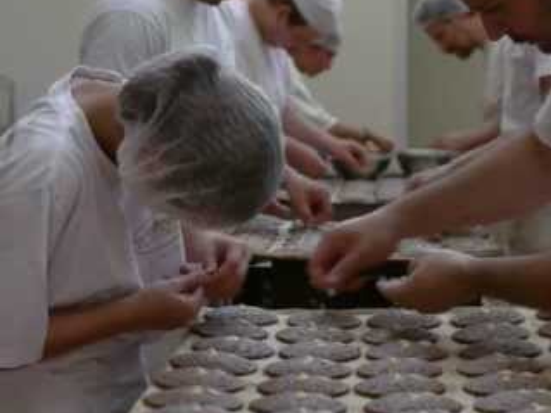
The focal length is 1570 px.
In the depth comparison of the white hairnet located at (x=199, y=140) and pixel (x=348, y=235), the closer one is the white hairnet located at (x=199, y=140).
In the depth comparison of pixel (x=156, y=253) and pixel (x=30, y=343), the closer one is pixel (x=30, y=343).
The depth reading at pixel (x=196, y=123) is 2.0 m.
